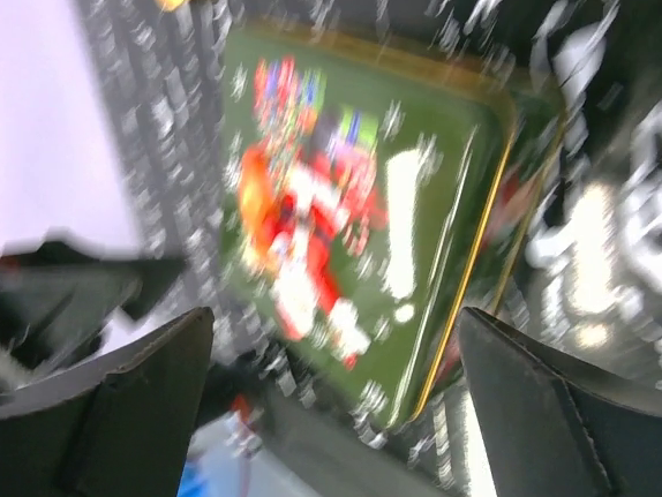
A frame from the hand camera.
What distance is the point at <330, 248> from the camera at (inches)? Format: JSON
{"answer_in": 8.6}

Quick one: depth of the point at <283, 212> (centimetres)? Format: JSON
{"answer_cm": 24.1}

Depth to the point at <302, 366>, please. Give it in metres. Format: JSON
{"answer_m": 0.413}

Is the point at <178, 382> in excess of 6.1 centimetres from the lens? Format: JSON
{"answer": true}

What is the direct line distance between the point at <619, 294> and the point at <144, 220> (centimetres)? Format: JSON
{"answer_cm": 62.1}

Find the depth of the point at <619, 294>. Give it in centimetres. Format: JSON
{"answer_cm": 18.2}

